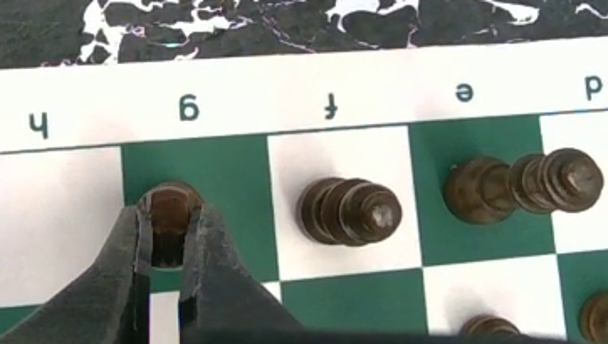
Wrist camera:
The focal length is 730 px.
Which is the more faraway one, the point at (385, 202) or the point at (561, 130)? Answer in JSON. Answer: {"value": "point at (561, 130)"}
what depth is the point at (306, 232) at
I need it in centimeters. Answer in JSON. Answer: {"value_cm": 18.6}
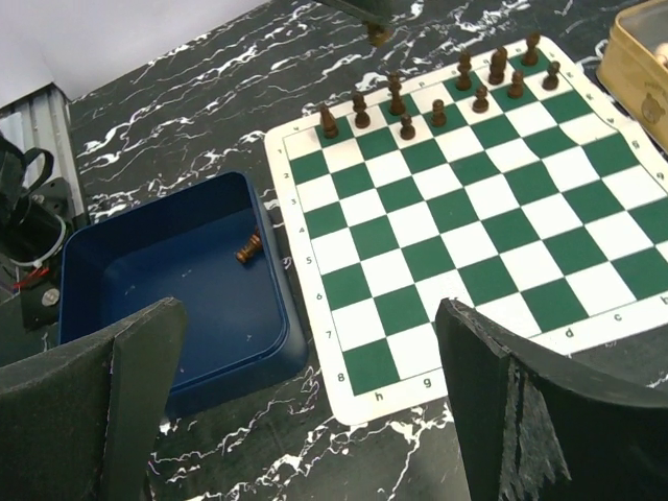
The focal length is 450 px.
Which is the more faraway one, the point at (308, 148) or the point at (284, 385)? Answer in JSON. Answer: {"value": "point at (308, 148)"}
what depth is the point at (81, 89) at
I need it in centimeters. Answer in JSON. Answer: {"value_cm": 68.5}
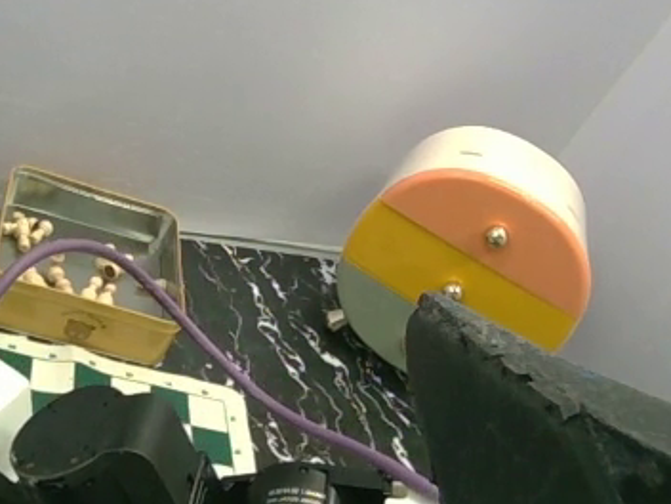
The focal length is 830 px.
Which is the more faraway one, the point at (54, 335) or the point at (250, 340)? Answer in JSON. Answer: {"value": "point at (250, 340)"}
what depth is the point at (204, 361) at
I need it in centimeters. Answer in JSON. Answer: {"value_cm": 80.1}
